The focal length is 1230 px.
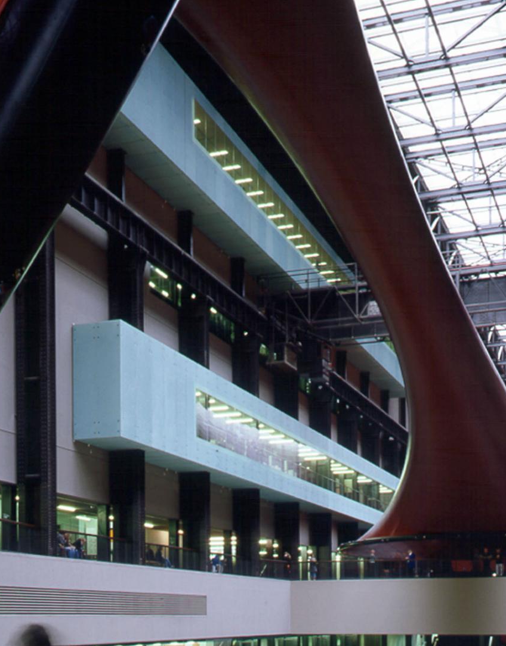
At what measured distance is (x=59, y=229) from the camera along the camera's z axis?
29.0 m

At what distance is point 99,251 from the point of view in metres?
31.6

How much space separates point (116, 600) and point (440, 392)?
42.2 feet

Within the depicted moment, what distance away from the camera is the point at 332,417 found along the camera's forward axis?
5574cm

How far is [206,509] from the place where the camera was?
37314 millimetres

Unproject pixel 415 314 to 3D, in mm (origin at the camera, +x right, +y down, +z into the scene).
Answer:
(1927, -115, 14985)

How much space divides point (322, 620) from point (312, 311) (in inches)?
418

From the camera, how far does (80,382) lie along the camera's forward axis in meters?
28.6

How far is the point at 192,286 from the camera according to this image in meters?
36.3

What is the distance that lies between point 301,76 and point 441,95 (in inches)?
925

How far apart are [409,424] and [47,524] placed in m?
11.4

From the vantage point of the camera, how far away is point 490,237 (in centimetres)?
4007

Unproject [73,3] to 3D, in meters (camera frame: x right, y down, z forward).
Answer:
(-0.34, -0.61, 2.32)

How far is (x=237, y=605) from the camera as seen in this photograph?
3491 cm

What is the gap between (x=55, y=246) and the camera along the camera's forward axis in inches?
1112

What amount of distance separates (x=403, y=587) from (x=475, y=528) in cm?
1589

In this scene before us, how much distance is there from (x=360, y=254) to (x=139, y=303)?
1962cm

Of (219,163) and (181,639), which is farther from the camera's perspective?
(219,163)

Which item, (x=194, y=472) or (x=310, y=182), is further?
(x=194, y=472)

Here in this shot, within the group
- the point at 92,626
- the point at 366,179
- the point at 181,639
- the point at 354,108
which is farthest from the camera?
the point at 181,639

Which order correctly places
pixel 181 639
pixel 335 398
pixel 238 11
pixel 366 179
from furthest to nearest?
pixel 335 398
pixel 181 639
pixel 366 179
pixel 238 11

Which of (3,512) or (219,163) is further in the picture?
(219,163)

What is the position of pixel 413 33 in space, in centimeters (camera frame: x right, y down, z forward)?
(365, -659, 2799)
